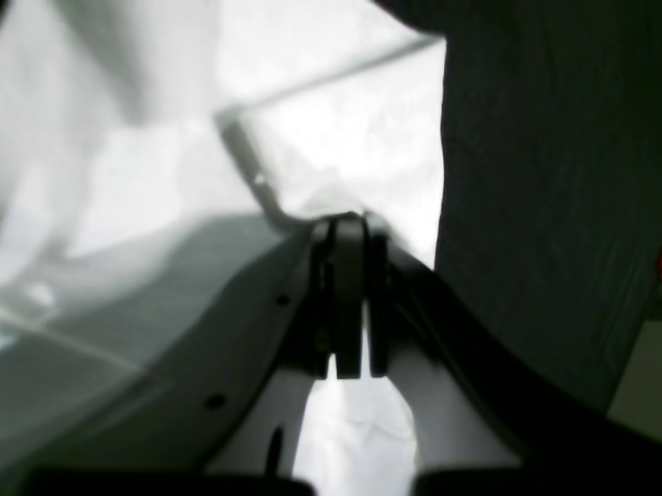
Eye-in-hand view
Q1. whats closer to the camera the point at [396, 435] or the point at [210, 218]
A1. The point at [210, 218]

